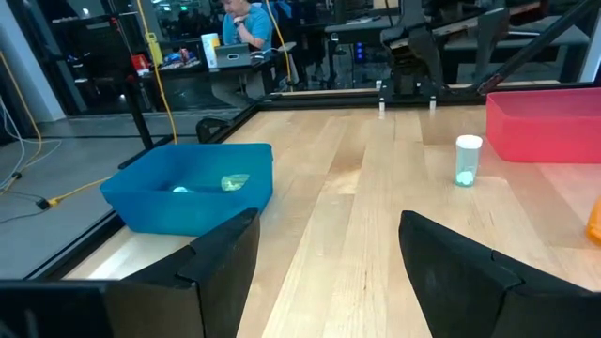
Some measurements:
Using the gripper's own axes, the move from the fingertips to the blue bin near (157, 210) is 18 cm to the left, 10 cm down and 21 cm forward.
